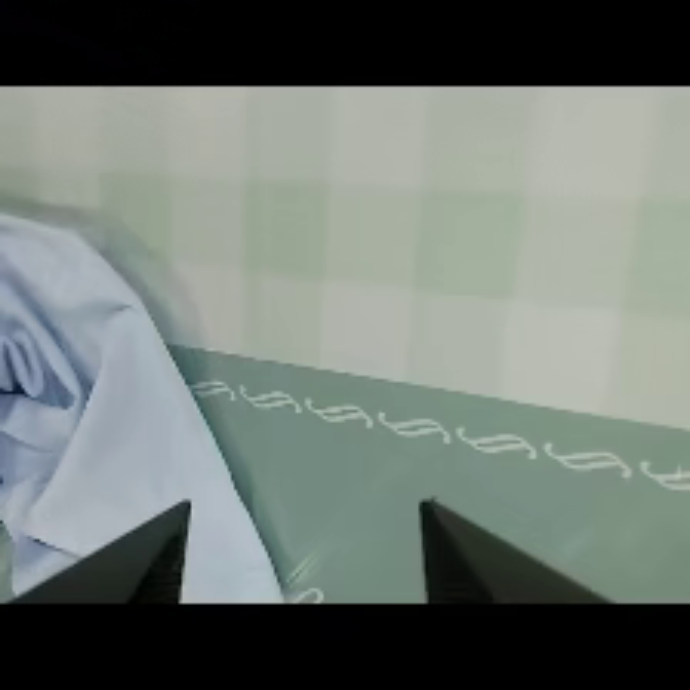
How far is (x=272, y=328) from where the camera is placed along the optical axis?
0.329 metres

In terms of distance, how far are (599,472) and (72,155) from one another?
0.285 m

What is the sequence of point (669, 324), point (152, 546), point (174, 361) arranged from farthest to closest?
point (174, 361) → point (669, 324) → point (152, 546)

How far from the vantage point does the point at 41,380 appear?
0.374m

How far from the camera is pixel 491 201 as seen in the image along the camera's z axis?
0.272 m

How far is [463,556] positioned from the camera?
0.160 metres

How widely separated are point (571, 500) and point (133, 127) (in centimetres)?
25.7

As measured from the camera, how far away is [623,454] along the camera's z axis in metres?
0.273

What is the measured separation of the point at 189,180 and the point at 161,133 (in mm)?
25

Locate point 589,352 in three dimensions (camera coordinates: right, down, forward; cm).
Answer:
(11.1, -1.2, 27.0)

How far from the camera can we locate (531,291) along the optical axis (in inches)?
10.78

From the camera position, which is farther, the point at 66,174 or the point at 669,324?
the point at 66,174

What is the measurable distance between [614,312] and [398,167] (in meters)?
0.100

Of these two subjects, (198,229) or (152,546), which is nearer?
(152,546)

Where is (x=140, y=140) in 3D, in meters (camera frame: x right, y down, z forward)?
(-0.075, -0.115, 0.334)

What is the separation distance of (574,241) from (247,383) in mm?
159

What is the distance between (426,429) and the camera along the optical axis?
1.006ft

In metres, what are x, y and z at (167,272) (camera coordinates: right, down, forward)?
(-0.065, -0.055, 0.347)

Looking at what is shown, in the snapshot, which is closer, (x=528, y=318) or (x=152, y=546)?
(x=152, y=546)

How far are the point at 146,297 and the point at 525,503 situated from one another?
205 millimetres

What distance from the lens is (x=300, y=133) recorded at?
0.300 meters

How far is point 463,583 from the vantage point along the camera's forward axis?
6.34 inches

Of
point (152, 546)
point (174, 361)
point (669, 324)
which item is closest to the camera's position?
point (152, 546)
